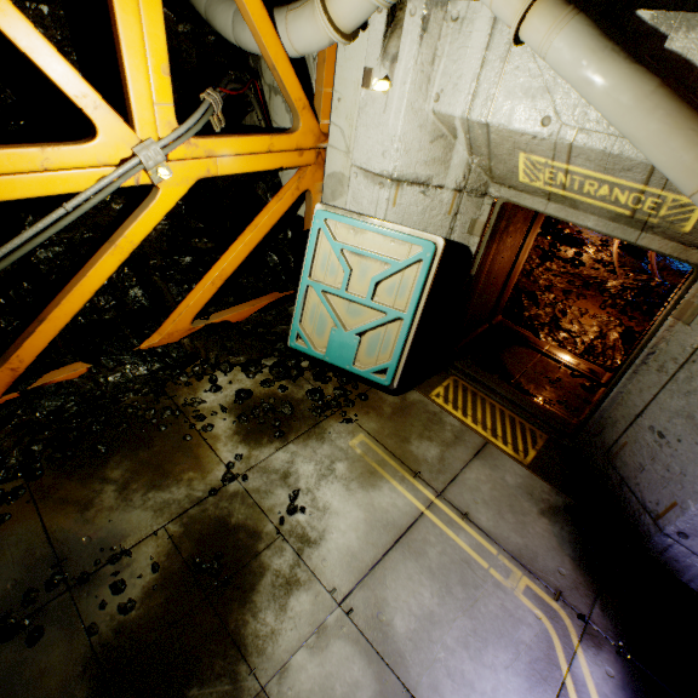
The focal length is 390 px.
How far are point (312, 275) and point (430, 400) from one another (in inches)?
89.3

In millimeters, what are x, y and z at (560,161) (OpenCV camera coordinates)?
(1849, -1646, 3407)

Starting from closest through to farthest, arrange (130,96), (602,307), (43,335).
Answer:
(130,96) < (43,335) < (602,307)

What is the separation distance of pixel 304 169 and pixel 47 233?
3.19m

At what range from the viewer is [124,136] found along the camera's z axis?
3508 millimetres

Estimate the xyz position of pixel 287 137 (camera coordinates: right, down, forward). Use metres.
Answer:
(-0.78, -2.67, 4.77)

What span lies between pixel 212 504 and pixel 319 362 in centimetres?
234

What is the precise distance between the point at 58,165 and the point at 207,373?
8.79ft

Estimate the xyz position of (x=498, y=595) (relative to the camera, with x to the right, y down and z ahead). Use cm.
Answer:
(129, 213, 349)

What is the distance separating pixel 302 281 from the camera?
16.2 ft

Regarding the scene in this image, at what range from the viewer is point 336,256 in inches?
184

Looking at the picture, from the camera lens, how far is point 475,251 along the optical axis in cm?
470

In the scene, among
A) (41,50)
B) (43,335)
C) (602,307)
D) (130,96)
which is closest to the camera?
(41,50)

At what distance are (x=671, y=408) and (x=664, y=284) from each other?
6377 mm

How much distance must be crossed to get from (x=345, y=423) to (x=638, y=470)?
3.02 metres

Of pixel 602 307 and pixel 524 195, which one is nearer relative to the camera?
pixel 524 195

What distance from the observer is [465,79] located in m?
3.52

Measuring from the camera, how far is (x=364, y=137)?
14.3 ft

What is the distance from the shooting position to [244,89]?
474cm

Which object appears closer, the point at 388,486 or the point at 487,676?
the point at 487,676

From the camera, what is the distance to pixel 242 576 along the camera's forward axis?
129 inches

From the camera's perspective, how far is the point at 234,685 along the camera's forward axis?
109 inches

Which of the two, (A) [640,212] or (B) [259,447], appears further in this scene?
(B) [259,447]
